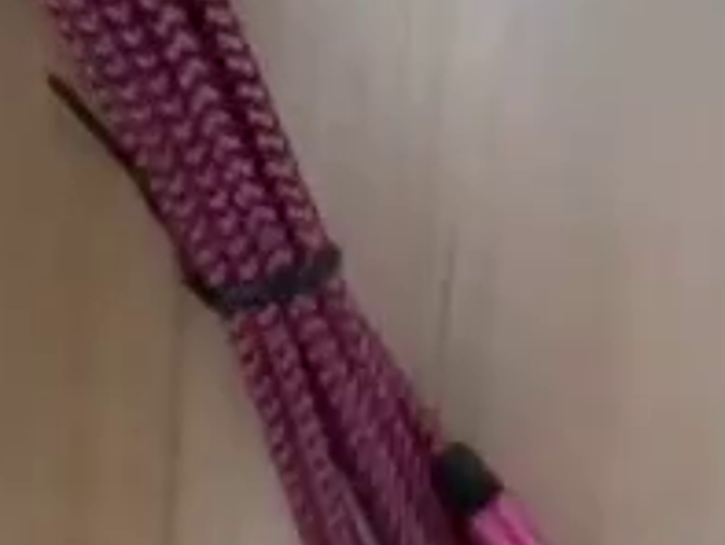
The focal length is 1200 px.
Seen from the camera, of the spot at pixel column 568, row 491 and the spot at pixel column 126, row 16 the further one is the spot at pixel column 568, row 491.
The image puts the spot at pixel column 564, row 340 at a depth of 5 in.
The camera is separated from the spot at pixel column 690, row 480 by 6 in.
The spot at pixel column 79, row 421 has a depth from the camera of 5 in.
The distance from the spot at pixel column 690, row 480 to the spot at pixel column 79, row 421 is 3 in.
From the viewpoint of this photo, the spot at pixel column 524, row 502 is 6 in away.
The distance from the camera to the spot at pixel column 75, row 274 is 5 in.
